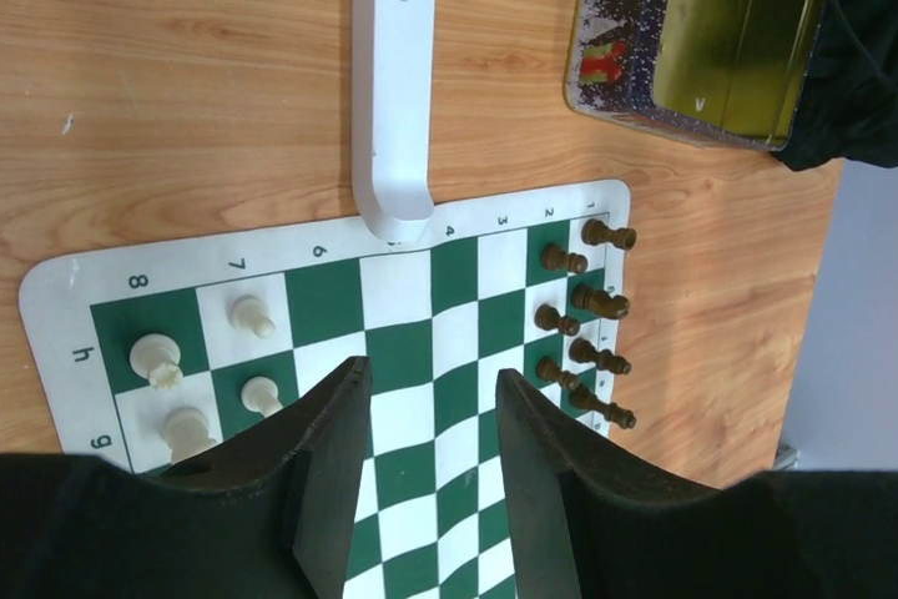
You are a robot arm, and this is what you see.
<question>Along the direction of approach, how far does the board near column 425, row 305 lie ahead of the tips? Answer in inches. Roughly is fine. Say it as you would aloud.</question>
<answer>Four inches</answer>
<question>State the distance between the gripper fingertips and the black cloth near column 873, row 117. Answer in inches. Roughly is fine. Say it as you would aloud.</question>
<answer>Seventeen inches</answer>
